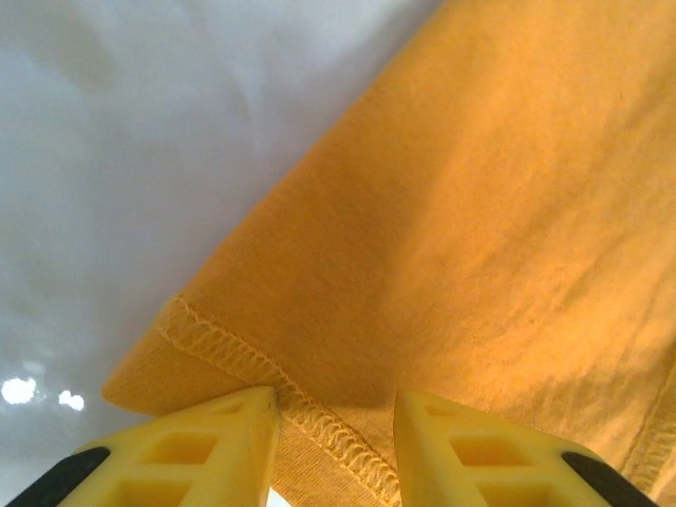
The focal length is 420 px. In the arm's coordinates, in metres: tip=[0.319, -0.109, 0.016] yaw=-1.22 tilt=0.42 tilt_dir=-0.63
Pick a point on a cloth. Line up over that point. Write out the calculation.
Cloth: pixel (468, 247)
Where the gripper would land: (331, 403)
Offset right in the image ~ 0.035 m
Offset up in the image ~ 0.034 m
Image right, in the arm's axes = (cos(yaw), sin(yaw)) = (cos(-1.22), sin(-1.22)) = (0.344, -0.939)
Image up, in the arm's axes = (-sin(yaw), cos(yaw)) = (0.939, 0.344)
Move = offset right * image right + offset up * image up = 0.035 * (0.344, -0.939) + 0.034 * (0.939, 0.344) = (0.044, -0.021) m
Goal = tip + move = (0.319, -0.109) + (0.044, -0.021) = (0.363, -0.130) m
Distance to move = sqrt(0.044**2 + (-0.021)**2) = 0.049 m
Already lined up (within 0.02 m)? 0.049 >= 0.02, so no
